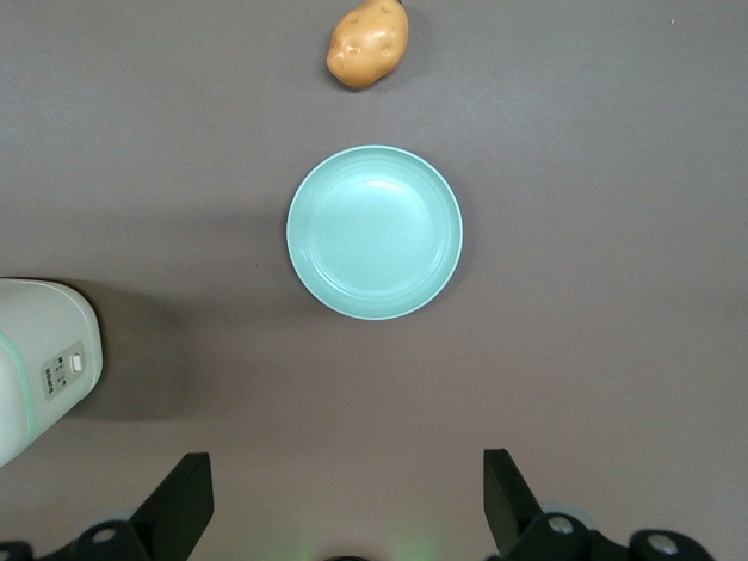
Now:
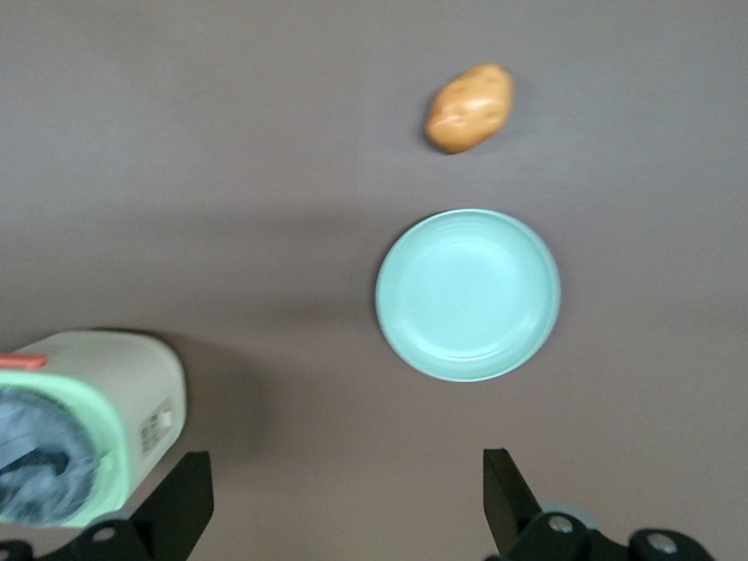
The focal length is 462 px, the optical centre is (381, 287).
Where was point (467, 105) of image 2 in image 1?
[362, 36]
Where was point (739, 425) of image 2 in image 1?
[637, 354]
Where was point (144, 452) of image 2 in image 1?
[50, 394]
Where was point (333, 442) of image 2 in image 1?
[254, 385]
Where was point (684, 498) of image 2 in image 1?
[589, 425]
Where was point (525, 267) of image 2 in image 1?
[432, 205]
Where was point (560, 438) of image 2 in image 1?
[473, 373]
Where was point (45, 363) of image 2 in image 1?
out of view
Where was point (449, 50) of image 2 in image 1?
out of view
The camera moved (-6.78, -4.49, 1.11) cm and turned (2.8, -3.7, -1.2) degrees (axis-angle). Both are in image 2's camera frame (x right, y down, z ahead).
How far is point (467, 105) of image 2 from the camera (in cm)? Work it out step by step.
Match in image 1: (362, 36)
Lens distortion: small
With the camera's turn undone = (362, 36) rotated by (-2.8, 3.7, 1.2) degrees = (397, 65)
Parallax in x = 397 - 467 = -70 px
Pixels from centre = 397 - 381 = 16 px
Depth = (focal length * move right - pixels from centre * move ahead) / parallax = (462 * (-6.78) - 16 * 1.11) / (-70) = (-3132.36 - 17.76) / (-70) = -3150.12 / (-70) = 45.0 cm
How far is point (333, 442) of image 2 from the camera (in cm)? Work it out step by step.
Match in image 1: (254, 385)
Lens distortion: small
With the camera's turn undone = (254, 385) rotated by (-2.8, 3.7, 1.2) degrees = (282, 405)
Parallax in x = 282 - 333 = -51 px
Pixels from centre = 282 - 381 = -99 px
Depth = (focal length * move right - pixels from centre * move ahead) / parallax = (462 * (-6.78) - (-99) * 1.11) / (-51) = (-3132.36 - (-109.89)) / (-51) = -3022.47 / (-51) = 59.3 cm
